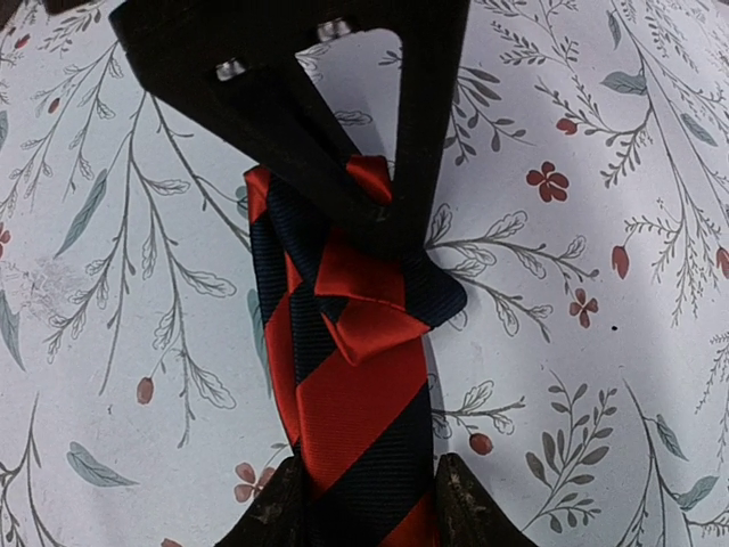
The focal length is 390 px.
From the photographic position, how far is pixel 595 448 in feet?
0.34

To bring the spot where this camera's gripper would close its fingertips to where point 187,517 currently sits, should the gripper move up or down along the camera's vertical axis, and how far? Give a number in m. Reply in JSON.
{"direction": "down", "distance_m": 0.019}

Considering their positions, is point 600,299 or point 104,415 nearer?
point 104,415

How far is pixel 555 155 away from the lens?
0.13 metres

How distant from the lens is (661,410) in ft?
0.35

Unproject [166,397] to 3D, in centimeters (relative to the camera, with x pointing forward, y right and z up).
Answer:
(9.8, -5.7, -3.6)

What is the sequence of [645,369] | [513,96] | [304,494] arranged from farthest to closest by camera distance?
[513,96] > [645,369] > [304,494]

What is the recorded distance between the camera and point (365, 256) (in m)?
0.10

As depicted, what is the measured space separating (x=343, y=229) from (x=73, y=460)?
0.11m

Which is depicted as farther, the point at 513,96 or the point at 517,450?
the point at 513,96

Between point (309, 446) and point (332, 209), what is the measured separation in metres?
0.06

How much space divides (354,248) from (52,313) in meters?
0.10

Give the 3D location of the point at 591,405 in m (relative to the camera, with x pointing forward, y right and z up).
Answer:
(0.107, 0.073, -0.044)

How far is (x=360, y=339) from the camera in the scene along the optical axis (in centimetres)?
8.9

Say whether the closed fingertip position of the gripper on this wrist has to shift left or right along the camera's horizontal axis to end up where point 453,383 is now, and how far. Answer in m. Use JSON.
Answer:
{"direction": "right", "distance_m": 0.024}

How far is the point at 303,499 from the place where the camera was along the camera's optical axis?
0.09 meters

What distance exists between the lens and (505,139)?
0.422 ft

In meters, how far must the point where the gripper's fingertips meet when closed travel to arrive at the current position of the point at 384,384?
0.02

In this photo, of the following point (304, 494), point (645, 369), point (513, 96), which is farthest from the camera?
point (513, 96)

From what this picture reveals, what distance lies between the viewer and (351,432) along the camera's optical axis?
89 millimetres

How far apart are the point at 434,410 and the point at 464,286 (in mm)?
37

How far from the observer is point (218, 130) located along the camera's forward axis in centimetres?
7.3

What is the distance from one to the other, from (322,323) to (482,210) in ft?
0.21

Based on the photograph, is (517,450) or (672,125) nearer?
(517,450)

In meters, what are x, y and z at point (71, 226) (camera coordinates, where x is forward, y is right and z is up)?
(0.107, -0.102, 0.015)

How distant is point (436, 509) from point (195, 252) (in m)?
0.10

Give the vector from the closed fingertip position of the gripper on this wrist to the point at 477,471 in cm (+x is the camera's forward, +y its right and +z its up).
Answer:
(0.6, 3.1, -0.6)
